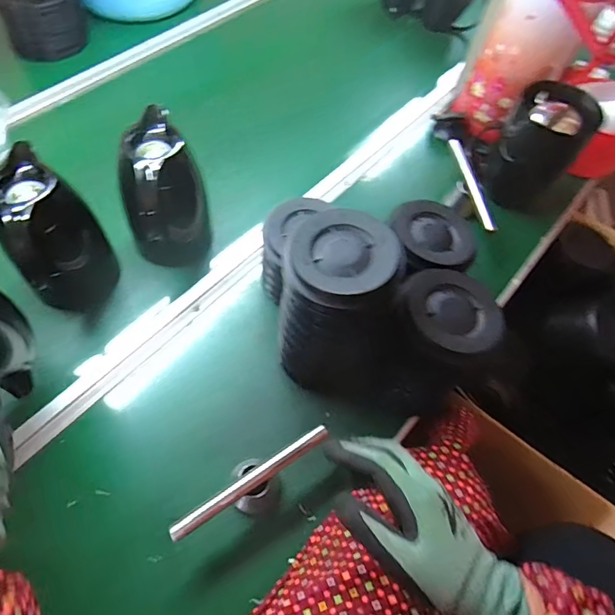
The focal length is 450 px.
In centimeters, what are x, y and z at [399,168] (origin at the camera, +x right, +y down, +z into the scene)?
(20.8, -32.0, 102.8)

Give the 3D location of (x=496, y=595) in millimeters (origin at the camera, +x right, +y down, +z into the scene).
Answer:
(131, 200, 320)

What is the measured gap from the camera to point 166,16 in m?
1.052

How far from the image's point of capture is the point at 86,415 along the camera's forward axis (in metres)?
0.587

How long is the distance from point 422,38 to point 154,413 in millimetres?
1127

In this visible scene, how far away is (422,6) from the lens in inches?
43.78

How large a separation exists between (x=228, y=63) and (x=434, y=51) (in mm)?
608

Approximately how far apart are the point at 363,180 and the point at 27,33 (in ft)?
2.572

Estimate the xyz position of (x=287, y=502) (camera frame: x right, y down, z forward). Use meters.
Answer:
(-0.027, 0.241, 0.559)

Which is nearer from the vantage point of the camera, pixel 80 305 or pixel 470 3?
pixel 80 305

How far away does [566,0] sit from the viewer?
2.243 ft

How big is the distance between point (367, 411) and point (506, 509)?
280 millimetres

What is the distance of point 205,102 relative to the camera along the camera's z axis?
4.635 ft

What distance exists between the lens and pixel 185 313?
0.665 meters

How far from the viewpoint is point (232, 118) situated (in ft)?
4.721

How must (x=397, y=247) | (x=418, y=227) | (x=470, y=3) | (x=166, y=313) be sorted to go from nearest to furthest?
(x=397, y=247) → (x=418, y=227) → (x=166, y=313) → (x=470, y=3)

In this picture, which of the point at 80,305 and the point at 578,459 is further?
the point at 578,459

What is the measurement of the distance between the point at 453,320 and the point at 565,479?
12.98 inches

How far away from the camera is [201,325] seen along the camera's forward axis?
826mm

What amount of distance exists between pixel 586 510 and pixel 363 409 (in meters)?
0.336

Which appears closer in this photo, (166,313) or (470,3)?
(166,313)

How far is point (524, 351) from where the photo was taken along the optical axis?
0.854 m

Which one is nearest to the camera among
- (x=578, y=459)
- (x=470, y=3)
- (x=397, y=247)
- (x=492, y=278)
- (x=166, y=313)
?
(x=397, y=247)
